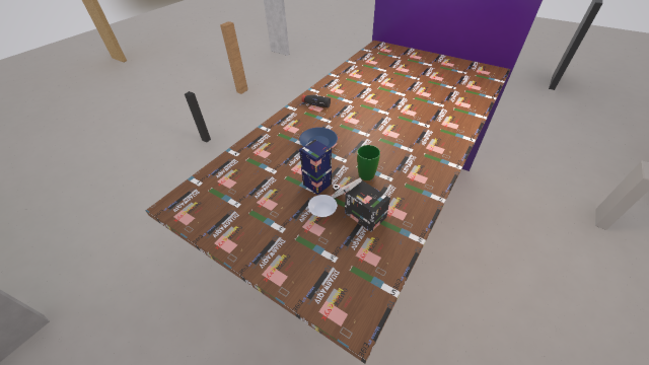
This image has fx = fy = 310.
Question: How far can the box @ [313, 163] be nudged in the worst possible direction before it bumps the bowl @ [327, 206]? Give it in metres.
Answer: 0.02 meters

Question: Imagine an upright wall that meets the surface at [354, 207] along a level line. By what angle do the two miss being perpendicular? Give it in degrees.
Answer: 89°

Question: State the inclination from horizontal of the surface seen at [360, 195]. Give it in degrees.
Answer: 1°

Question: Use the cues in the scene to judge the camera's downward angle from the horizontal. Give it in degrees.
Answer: 45°

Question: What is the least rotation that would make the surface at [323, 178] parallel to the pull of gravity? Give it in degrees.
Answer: 0°

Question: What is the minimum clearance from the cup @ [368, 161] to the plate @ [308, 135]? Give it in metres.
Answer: 0.14 meters

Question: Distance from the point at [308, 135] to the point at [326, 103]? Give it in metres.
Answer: 0.21 meters

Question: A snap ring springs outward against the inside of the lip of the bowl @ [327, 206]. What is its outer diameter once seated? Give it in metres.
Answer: 0.08 meters

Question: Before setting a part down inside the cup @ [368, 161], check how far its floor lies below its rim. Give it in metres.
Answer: 0.10 meters

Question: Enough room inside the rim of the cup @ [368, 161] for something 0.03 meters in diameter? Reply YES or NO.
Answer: YES

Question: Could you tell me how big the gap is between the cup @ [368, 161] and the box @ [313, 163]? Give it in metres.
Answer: 0.09 meters

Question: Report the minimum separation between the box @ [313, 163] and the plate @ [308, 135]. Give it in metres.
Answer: 0.10 meters

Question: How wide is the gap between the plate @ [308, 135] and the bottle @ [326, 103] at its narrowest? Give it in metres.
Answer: 0.16 meters

